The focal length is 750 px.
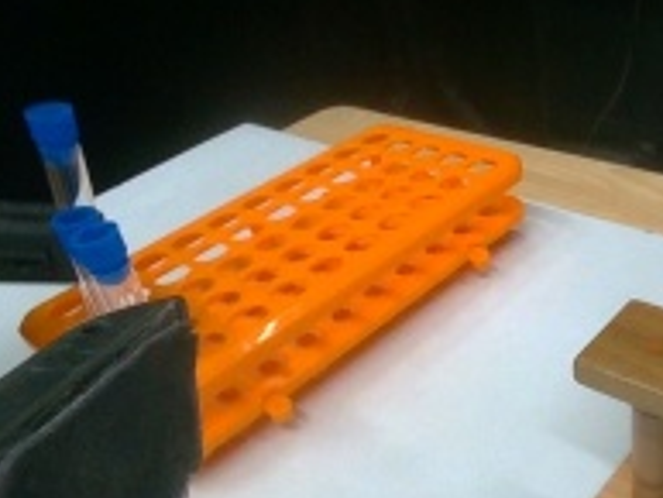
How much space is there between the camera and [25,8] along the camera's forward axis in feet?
3.716

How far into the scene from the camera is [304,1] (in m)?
1.607

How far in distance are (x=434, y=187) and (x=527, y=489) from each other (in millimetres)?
181

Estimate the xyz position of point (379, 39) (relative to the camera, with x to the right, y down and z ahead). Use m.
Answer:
(0.110, -0.453, 1.651)

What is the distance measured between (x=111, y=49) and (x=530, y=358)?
1075 mm

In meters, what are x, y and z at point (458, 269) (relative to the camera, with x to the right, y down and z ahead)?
(0.072, 0.012, 0.414)

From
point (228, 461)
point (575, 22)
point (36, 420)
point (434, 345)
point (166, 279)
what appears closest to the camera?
point (36, 420)

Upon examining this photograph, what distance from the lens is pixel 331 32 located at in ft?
5.499

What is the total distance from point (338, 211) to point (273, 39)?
121.3 centimetres

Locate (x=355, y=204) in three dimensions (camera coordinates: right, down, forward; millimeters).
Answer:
(14, -23, 405)

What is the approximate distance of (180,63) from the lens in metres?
1.368

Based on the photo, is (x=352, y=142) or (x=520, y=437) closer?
(x=520, y=437)

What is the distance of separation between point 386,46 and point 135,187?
1.129m

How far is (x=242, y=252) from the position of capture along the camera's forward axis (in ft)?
1.285

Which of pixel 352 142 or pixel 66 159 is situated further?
pixel 352 142

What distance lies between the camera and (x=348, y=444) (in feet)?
1.059

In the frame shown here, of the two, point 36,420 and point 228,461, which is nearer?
point 36,420

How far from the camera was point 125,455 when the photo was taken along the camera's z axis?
77 millimetres

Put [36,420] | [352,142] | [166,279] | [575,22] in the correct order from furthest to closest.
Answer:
[575,22] > [352,142] > [166,279] > [36,420]

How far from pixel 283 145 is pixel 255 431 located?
326mm

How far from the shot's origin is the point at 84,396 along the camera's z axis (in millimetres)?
72

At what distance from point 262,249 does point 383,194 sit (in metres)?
0.070

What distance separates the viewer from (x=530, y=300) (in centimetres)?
37.3
